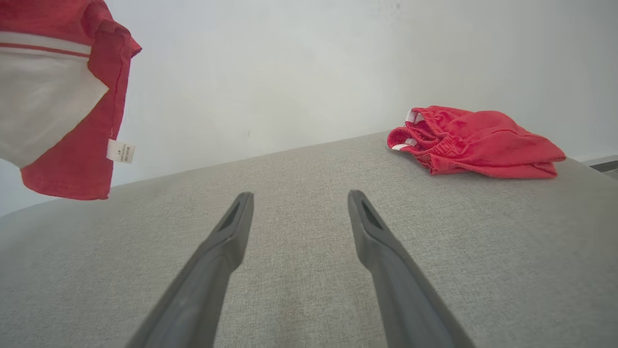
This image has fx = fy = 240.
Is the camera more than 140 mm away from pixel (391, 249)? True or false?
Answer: False.
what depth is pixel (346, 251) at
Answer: 211 mm.
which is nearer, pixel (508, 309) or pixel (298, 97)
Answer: Pixel (508, 309).
